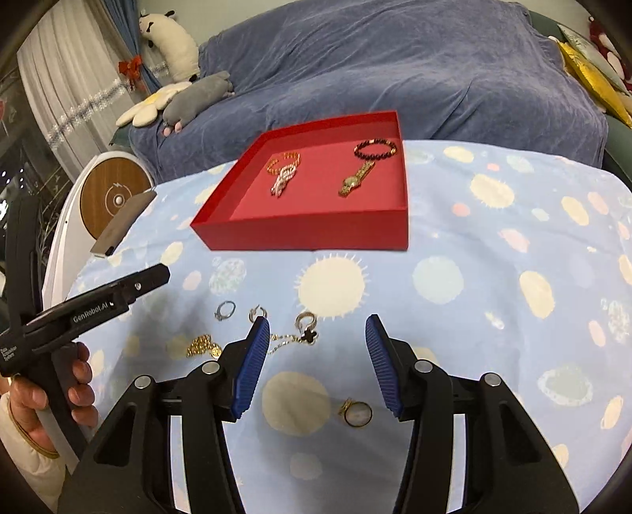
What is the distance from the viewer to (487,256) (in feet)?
0.612

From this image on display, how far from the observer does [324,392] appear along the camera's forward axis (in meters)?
0.160

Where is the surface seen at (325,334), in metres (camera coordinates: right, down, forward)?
(0.007, 0.062, 0.190)

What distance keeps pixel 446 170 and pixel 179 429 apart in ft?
1.384

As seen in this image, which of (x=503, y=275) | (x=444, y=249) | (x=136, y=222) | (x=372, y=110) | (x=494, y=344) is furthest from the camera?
(x=372, y=110)

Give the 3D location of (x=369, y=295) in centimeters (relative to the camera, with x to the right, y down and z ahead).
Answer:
(4.6, 3.2, 20.2)

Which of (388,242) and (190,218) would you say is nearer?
(388,242)

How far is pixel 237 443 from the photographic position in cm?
14.4

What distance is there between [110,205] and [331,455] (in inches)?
50.55

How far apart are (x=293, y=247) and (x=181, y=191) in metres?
0.356

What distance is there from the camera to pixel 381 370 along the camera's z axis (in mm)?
90

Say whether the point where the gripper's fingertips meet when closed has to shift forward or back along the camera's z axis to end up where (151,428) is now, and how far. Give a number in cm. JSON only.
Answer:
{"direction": "back", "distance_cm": 8.3}

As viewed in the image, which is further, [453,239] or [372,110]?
[372,110]

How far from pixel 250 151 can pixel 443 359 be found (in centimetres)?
38.8

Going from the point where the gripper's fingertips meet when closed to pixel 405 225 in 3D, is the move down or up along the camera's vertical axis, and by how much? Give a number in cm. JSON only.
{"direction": "up", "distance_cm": 6.2}

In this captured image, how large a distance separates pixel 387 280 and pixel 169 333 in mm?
239

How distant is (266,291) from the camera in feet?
0.762

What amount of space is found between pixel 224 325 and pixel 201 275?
85 mm

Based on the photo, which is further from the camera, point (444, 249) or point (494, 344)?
point (444, 249)

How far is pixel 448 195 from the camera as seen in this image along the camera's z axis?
0.809ft

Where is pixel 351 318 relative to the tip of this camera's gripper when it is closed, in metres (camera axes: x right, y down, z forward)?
(0.028, 0.013, 0.064)

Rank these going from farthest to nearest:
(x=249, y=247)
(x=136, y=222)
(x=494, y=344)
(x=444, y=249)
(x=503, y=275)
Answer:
(x=136, y=222) > (x=249, y=247) > (x=444, y=249) > (x=503, y=275) > (x=494, y=344)

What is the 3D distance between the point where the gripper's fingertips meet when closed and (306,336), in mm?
69

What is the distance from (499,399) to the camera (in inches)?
2.03

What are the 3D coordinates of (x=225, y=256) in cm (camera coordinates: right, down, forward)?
(-11.0, 0.0, 28.1)

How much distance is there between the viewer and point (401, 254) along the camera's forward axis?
0.218 meters

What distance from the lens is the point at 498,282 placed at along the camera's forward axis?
0.552ft
